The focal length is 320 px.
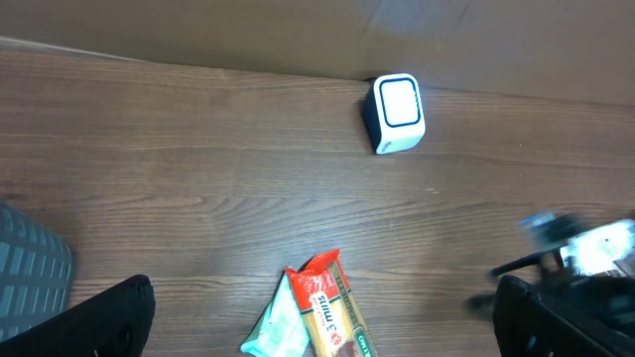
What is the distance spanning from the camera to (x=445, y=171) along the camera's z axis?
0.633m

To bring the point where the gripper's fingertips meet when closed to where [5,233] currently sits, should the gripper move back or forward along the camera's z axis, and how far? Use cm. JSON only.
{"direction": "forward", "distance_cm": 19.5}

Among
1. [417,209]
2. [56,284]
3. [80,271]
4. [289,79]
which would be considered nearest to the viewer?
[56,284]

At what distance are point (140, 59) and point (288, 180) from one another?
14.05 inches

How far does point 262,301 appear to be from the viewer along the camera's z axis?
0.484 m

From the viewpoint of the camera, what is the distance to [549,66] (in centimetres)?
65.1

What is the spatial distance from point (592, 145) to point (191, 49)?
89.6 centimetres

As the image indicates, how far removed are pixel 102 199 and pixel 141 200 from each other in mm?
55

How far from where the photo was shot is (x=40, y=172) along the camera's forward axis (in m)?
0.483

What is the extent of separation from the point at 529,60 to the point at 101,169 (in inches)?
31.53

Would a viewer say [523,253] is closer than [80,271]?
No

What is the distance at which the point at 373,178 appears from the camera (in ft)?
1.952

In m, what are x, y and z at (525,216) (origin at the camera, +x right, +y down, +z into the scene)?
(0.408, 0.073, 0.635)

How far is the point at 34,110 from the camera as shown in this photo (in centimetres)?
51.3

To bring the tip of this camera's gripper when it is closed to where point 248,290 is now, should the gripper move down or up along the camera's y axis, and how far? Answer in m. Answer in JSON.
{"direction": "down", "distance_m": 0.133}

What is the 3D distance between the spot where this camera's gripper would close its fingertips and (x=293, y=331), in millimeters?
415

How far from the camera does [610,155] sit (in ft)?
2.439

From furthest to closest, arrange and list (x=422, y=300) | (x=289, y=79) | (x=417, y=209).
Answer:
(x=289, y=79) > (x=417, y=209) > (x=422, y=300)

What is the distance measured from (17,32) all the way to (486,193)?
88.2 cm

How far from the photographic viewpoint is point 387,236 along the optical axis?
0.560 metres

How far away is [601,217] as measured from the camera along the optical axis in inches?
26.54

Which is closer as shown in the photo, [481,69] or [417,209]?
[417,209]

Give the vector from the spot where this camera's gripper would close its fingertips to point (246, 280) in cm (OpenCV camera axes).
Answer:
(-11.1, 11.9, 39.5)

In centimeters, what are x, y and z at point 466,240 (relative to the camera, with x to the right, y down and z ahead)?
(27.0, 11.2, 58.9)

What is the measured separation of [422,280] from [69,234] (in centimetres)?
55.1

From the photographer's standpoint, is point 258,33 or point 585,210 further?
point 585,210

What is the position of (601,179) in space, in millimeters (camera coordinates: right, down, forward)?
(630, 1, 711)
